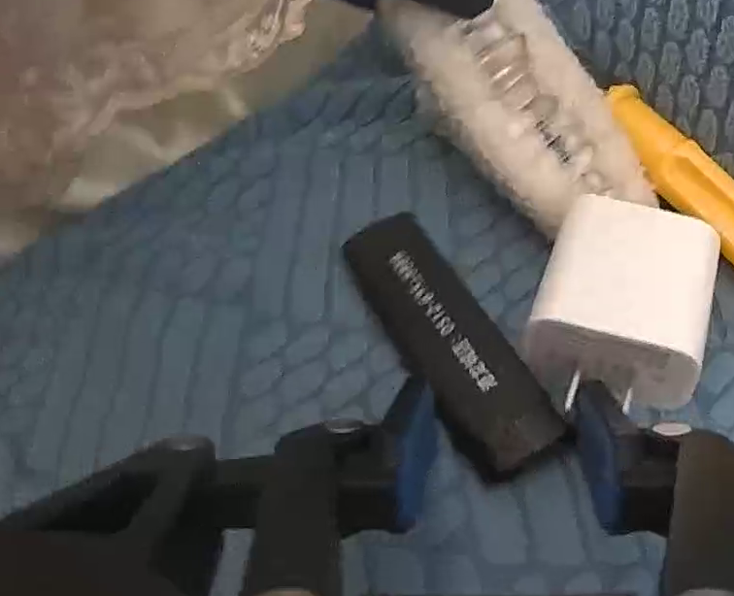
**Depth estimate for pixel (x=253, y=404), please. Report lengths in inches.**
7.4

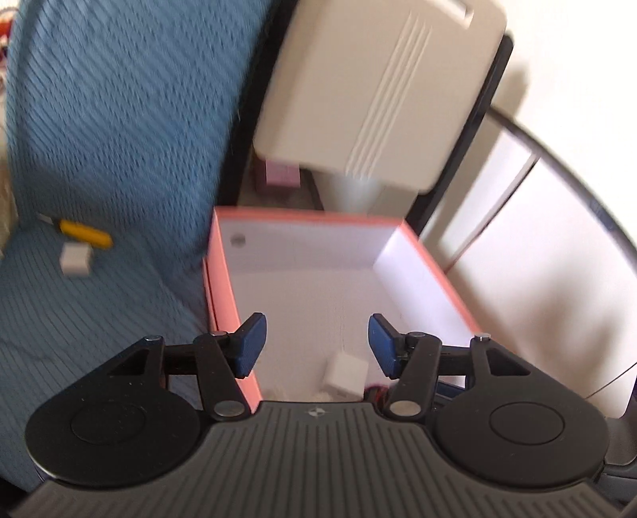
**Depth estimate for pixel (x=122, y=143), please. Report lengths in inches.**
11.6

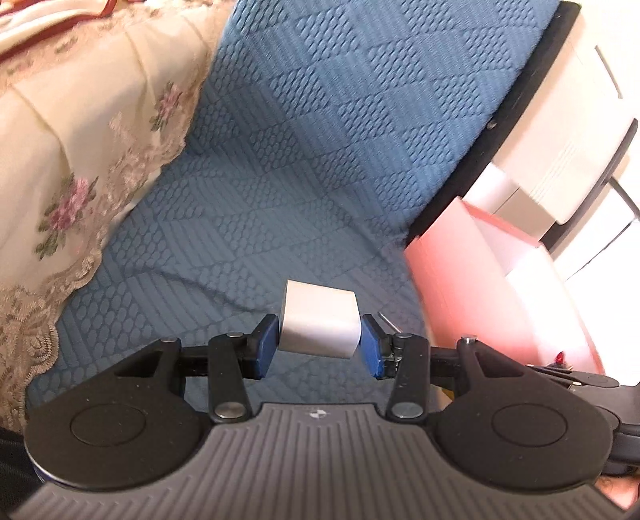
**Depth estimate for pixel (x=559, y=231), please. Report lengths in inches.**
19.1

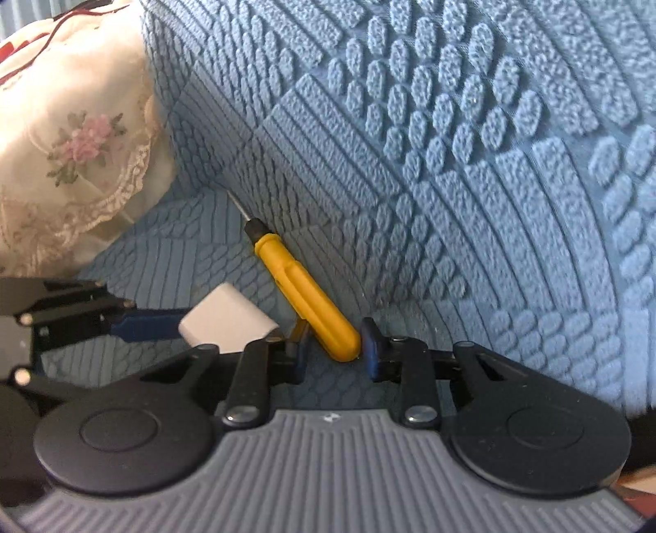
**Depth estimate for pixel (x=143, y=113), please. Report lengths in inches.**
7.0

